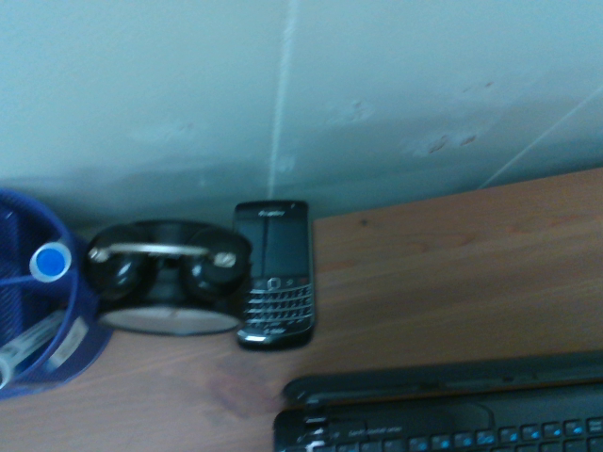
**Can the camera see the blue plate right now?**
No.

